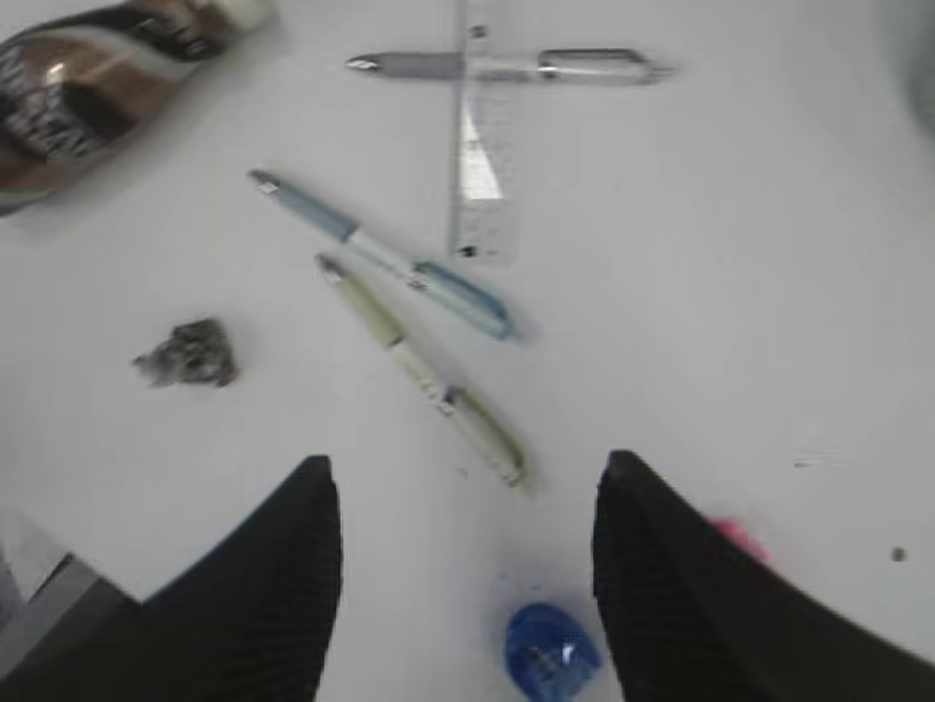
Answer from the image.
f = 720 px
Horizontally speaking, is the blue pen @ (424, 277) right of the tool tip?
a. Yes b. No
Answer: b
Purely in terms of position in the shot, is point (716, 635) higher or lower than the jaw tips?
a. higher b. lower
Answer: b
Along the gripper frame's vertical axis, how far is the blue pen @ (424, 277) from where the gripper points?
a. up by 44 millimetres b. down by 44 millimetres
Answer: b
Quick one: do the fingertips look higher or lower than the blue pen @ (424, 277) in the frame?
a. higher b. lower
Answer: b
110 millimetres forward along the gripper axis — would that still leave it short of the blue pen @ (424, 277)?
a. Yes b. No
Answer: a
